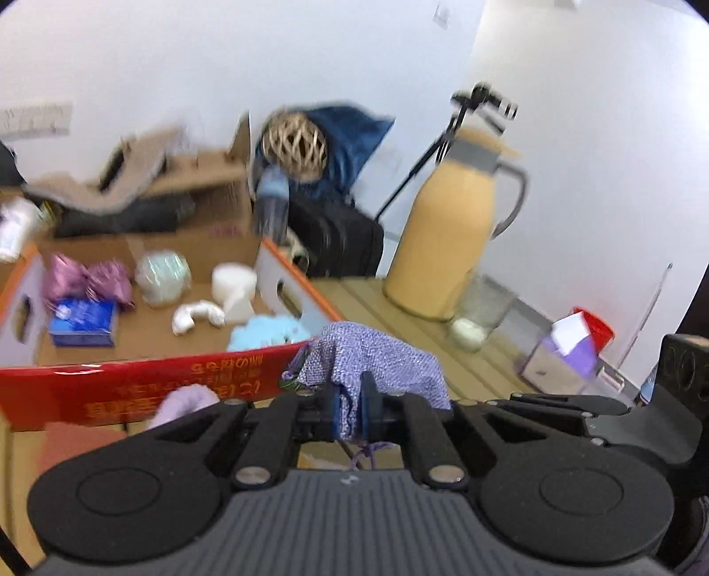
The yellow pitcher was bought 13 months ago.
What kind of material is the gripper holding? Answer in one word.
cloth

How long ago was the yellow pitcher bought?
13 months ago

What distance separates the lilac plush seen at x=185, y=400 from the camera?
about 19.5 cm

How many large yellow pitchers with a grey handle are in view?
just one

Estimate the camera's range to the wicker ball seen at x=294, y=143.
about 79.6 cm

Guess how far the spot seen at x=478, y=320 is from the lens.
about 46.0 cm

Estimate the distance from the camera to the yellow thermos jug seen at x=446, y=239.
about 47.1 cm

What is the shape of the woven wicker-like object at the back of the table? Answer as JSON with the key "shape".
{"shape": "round"}

